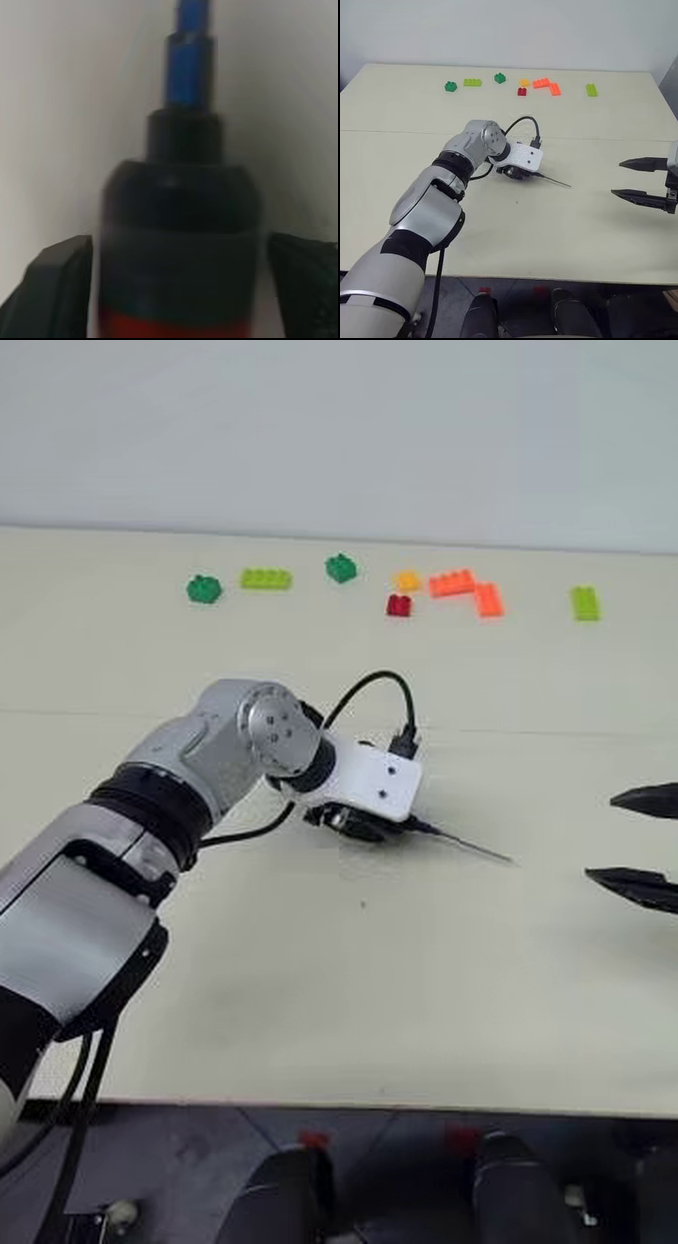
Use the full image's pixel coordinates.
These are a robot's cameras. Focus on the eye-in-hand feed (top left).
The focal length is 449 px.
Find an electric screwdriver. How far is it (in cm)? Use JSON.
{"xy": [174, 321], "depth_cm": 8.3}
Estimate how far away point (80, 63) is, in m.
0.11
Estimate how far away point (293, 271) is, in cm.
8.9
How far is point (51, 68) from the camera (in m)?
0.12
